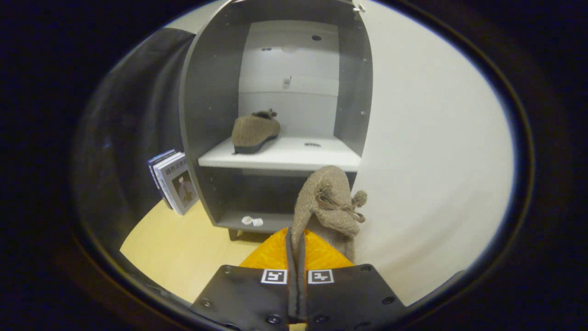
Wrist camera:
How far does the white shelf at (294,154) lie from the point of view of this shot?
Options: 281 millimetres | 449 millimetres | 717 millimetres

281 millimetres

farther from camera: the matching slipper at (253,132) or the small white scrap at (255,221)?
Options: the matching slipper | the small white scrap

the small white scrap

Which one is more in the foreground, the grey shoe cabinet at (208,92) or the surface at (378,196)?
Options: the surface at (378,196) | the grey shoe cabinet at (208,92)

the surface at (378,196)

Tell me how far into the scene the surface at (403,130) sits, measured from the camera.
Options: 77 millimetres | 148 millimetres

148 millimetres

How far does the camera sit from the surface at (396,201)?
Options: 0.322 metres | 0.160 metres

0.160 metres

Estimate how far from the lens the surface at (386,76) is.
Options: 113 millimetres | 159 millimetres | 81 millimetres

159 millimetres

